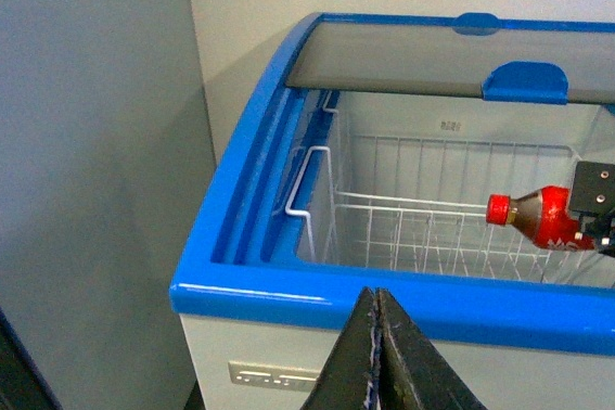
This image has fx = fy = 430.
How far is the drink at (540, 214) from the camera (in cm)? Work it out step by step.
Physical span: about 4.9 cm
Opposite edges: (540, 189), (540, 247)
Apparent span = 247 - 189 = 58 px
Depth = focal length * physical span / apparent span = 430 * 4.9 / 58 = 36.3 cm
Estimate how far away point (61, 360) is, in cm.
53.0
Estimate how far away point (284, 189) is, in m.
0.38
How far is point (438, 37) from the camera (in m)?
0.62
